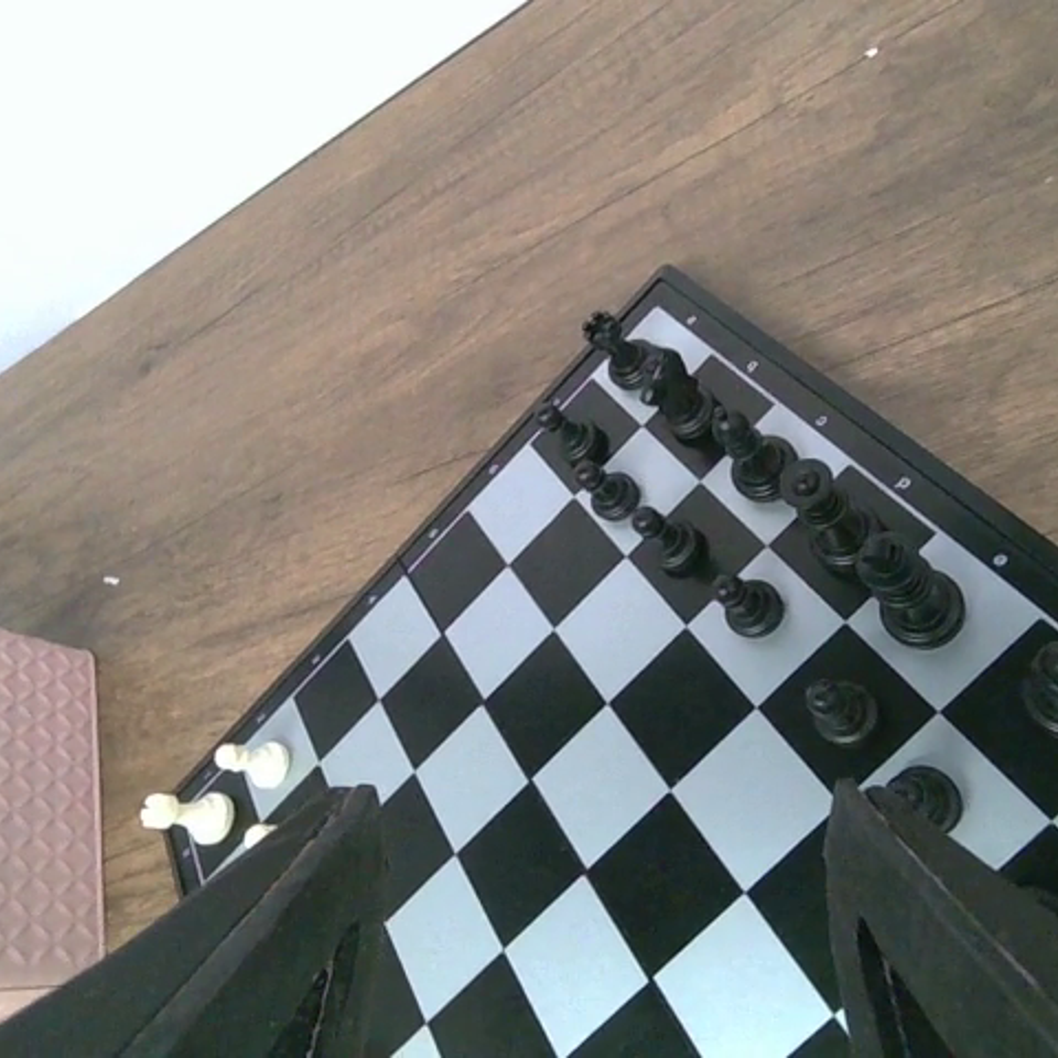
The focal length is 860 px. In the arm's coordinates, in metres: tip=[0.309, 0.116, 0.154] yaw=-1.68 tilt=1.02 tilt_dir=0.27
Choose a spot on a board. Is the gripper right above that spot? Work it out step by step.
Board: pixel (618, 772)
Going straight down, the gripper lands at: (910, 909)
Gap right in the picture ≈ -0.068 m
Gap up in the picture ≈ 0.036 m
Picture right, in the arm's axes = (cos(yaw), sin(yaw)) = (cos(-1.68), sin(-1.68)) = (-0.109, -0.994)
Picture up, in the arm's axes = (-sin(yaw), cos(yaw)) = (0.994, -0.109)
Move = gap right · picture right + gap up · picture up = -0.068 · (-0.109, -0.994) + 0.036 · (0.994, -0.109) = (0.043, 0.064) m
Goal = tip + move = (0.309, 0.116) + (0.043, 0.064) = (0.352, 0.180) m
Distance to move = √(0.043² + 0.064²) = 0.077 m
Lined up (within 0.02 m)? 0.077 ≥ 0.02, so no
